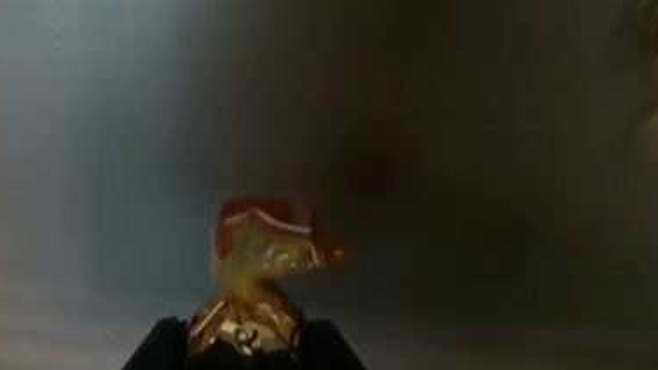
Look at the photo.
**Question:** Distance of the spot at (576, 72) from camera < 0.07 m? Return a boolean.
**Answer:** false

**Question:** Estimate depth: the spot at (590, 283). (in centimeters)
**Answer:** 13.4 cm

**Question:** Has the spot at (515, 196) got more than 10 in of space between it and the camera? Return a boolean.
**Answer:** false

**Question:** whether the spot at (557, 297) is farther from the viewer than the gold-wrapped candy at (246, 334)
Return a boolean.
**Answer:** true

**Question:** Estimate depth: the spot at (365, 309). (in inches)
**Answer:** 5.2 in

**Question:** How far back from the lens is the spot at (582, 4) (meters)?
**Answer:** 0.114 m

